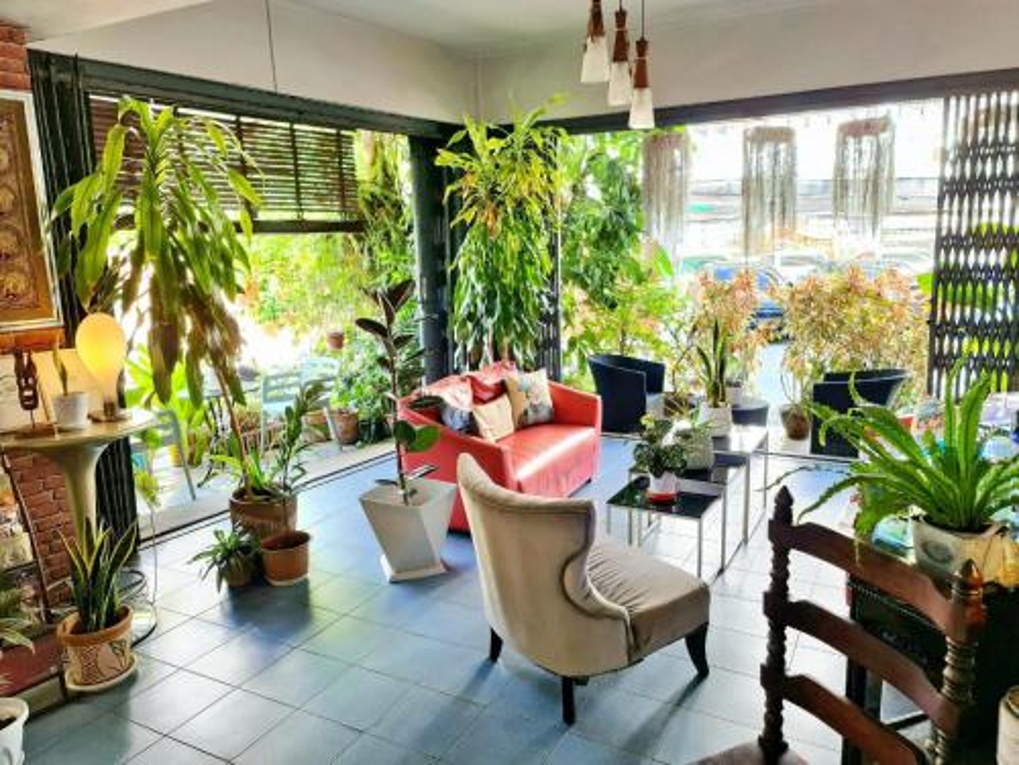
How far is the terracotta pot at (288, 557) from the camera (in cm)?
379.9
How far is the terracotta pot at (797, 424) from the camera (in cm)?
599.6
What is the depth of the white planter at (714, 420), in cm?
444.9
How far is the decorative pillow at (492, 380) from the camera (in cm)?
510.0
